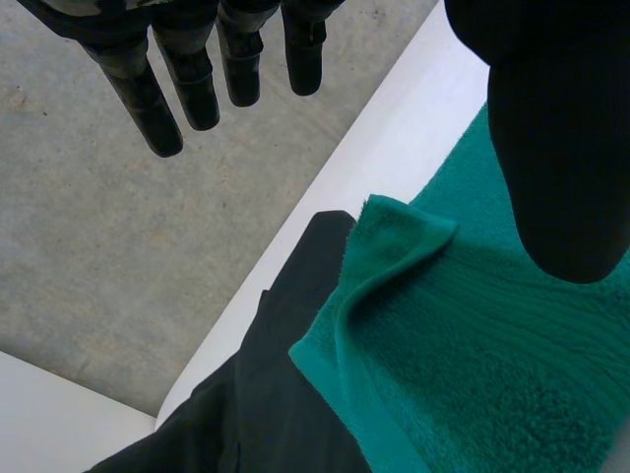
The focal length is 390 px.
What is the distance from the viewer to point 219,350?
0.558m

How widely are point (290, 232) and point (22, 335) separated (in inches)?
16.83

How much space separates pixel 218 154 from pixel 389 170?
1.035ft

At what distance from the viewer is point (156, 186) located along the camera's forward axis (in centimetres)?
59.5

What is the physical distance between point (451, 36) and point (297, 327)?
44.8 centimetres

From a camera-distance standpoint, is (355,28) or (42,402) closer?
(42,402)

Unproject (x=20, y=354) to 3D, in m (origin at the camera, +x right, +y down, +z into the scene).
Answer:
(-0.441, 0.171, 0.571)

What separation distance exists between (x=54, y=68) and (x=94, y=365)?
443 mm

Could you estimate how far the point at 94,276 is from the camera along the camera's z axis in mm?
587

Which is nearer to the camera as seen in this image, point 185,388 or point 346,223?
point 346,223

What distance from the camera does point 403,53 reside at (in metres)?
0.674

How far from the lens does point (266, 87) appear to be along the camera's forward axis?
62.2 centimetres

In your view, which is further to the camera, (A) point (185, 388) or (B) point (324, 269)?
(A) point (185, 388)

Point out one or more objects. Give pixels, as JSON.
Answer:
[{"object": "long green terry towel", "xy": [472, 374]}, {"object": "crumpled dark garment", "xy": [255, 414]}]

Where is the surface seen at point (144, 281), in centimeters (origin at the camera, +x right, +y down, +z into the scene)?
(-27.2, 6.6, 61.0)

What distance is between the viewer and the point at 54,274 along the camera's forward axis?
570 millimetres

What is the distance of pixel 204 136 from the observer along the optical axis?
23.81 inches

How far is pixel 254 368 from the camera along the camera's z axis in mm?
273
